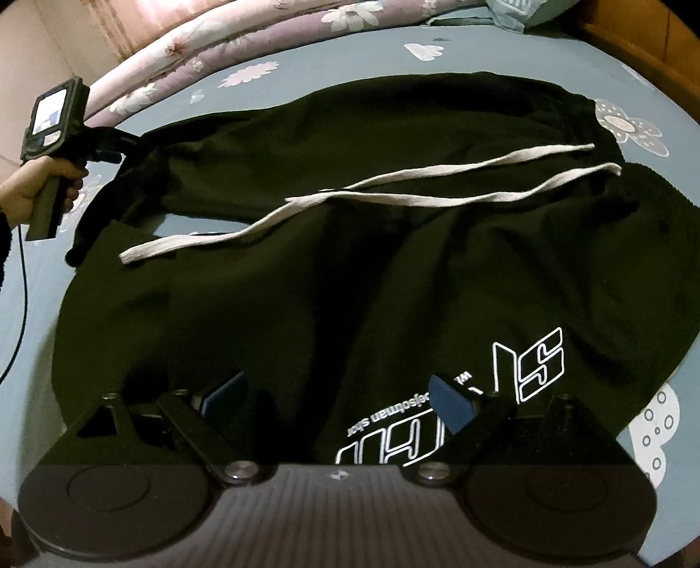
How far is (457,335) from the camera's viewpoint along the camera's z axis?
0.175 meters

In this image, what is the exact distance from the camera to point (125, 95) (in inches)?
28.67

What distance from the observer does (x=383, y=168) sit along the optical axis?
10.25 inches

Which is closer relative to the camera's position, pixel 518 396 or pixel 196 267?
pixel 518 396

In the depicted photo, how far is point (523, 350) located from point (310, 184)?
220 mm

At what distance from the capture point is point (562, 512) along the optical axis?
0.036 m

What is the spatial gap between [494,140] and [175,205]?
33.8 centimetres

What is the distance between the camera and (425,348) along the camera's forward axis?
0.175 meters

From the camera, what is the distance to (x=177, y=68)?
0.701 meters

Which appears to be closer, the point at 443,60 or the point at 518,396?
the point at 518,396

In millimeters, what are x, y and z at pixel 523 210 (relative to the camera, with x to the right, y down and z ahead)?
(130, -65, 200)

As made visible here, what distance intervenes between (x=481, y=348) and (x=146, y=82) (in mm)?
1137

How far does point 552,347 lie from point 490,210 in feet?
0.350

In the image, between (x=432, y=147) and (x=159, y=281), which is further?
(x=432, y=147)

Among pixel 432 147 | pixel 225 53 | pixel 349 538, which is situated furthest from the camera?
pixel 225 53

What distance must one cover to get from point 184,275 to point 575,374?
0.741 ft

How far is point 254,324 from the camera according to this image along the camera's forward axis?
16.8 cm

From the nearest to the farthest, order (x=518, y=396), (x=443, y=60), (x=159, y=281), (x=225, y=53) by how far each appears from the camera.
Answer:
(x=518, y=396) → (x=159, y=281) → (x=443, y=60) → (x=225, y=53)

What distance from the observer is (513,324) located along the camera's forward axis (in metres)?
0.167

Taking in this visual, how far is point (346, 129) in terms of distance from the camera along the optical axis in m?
0.300

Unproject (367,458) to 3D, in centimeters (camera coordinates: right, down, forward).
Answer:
(1.4, 8.0, 15.2)

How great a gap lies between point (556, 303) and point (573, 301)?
0.013 meters

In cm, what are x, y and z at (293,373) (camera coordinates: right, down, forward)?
(-2.4, 3.8, 16.6)
